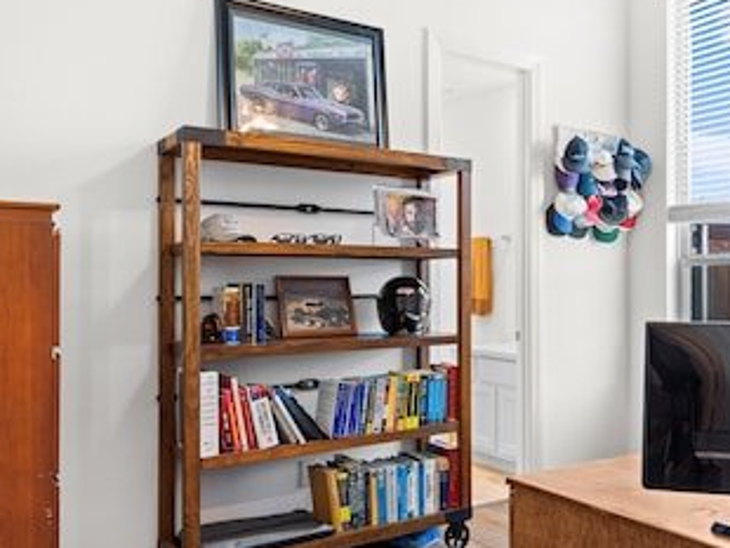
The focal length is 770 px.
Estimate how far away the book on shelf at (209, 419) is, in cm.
285.2
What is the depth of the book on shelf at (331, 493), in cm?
321.1
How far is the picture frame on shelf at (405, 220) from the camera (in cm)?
344.3
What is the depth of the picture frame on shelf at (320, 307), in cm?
332.4
